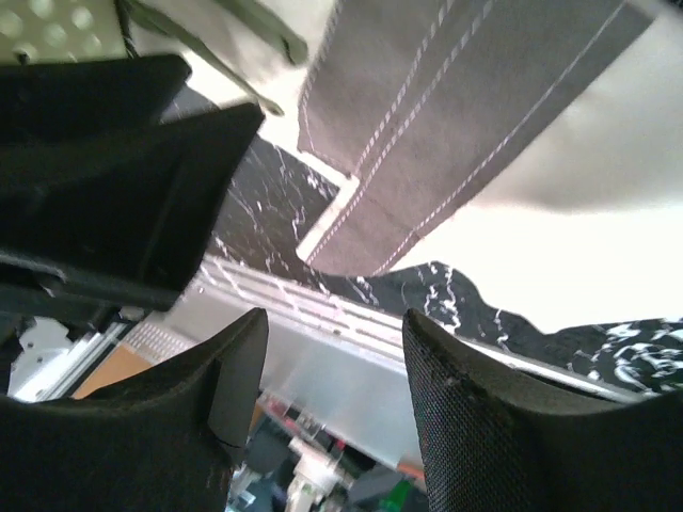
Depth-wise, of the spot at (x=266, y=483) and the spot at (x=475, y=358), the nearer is the spot at (x=475, y=358).
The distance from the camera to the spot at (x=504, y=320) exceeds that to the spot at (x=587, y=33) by 13 cm.
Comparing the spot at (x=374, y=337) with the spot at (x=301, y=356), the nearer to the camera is the spot at (x=374, y=337).
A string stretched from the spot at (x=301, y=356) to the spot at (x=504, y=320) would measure 34 cm.
